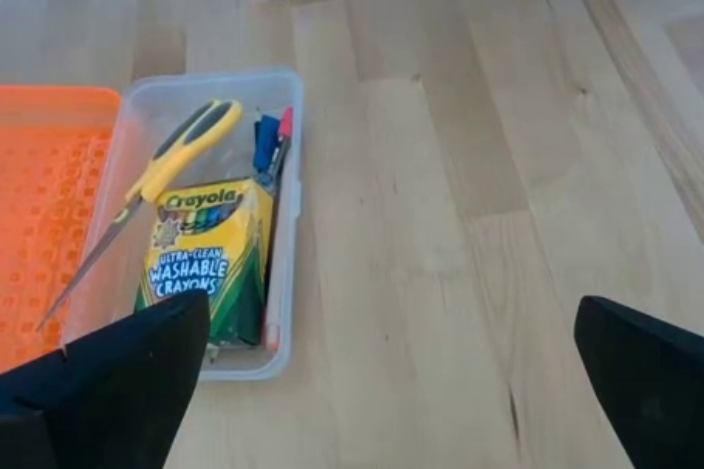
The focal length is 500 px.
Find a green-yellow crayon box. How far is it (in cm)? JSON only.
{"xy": [206, 257], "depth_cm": 29.1}
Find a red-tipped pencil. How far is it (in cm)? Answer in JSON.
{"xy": [285, 123], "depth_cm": 35.4}
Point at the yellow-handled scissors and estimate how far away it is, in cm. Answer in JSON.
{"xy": [166, 163], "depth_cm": 33.9}
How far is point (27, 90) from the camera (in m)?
0.39
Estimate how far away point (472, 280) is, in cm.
30.9
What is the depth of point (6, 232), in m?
0.35
